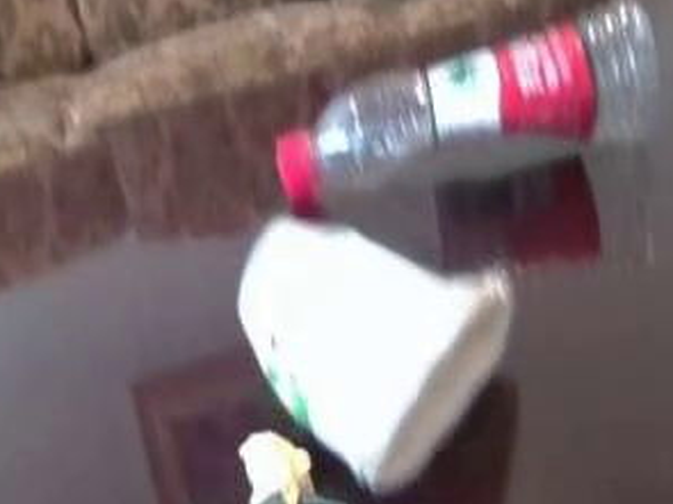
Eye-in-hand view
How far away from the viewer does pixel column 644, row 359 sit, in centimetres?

Roughly 29.8 centimetres

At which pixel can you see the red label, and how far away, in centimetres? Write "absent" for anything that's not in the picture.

column 550, row 83, 45.7 centimetres

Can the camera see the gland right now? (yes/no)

No

